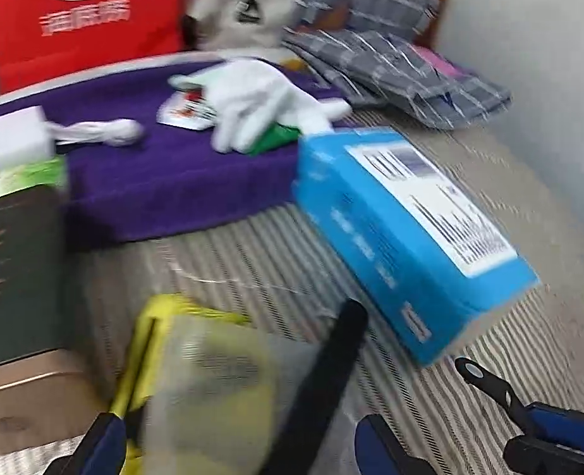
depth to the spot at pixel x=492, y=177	41.5 centimetres
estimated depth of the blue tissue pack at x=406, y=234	20.3 centimetres
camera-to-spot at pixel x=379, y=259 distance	22.3 centimetres
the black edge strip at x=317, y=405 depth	17.3 centimetres
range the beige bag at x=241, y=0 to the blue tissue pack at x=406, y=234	40.4 centimetres
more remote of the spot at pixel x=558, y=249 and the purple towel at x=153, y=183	the spot at pixel x=558, y=249
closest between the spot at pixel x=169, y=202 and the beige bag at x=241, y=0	the spot at pixel x=169, y=202
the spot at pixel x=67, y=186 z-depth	24.8 centimetres
